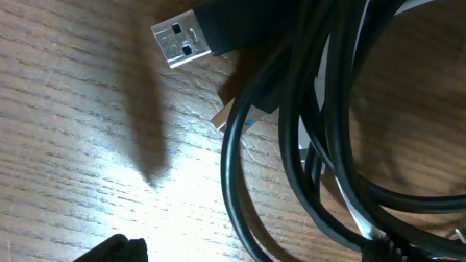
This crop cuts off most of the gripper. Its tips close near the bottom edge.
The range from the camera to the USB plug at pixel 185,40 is 9.3 cm.
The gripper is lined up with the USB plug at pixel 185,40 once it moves 1.9 cm left and 5.5 cm up.
